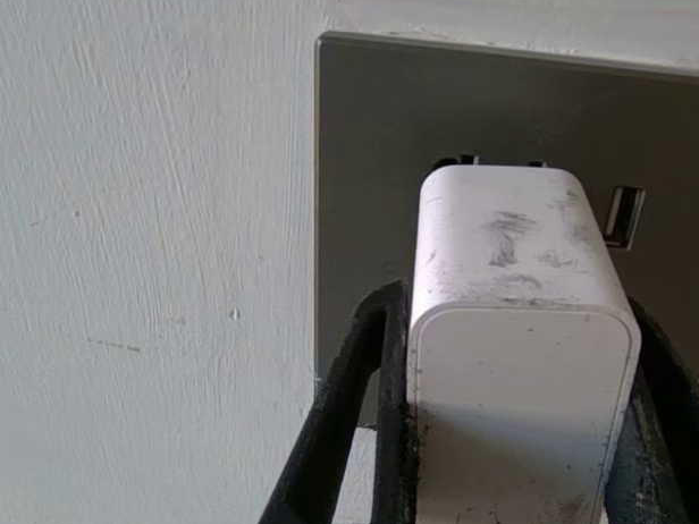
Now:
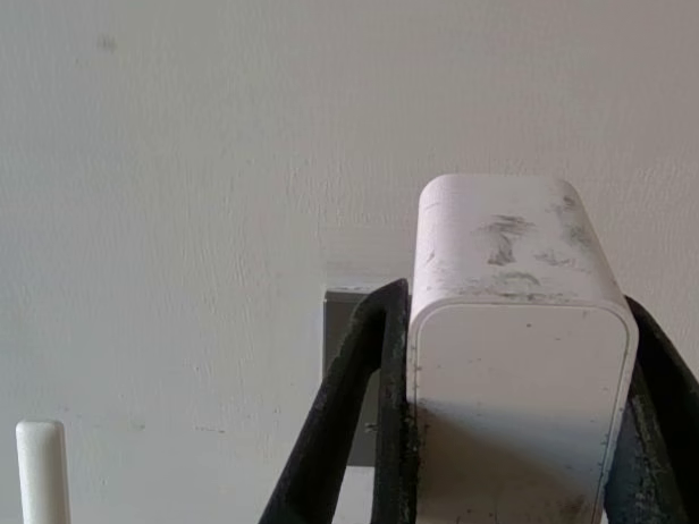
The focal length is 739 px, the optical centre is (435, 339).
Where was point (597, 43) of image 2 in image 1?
out of view
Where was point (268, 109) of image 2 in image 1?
out of view
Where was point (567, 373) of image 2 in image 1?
moved
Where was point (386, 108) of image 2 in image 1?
out of view
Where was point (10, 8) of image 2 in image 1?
out of view
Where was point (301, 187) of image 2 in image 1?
out of view
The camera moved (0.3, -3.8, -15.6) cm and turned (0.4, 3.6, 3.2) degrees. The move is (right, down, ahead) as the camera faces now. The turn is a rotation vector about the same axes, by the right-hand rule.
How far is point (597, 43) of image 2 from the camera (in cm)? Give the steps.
Match in image 1: out of view, so can't triangulate
Depth ≈ 26.3 cm
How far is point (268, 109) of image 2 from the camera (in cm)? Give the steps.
Match in image 1: out of view, so can't triangulate
Depth ≈ 26.2 cm
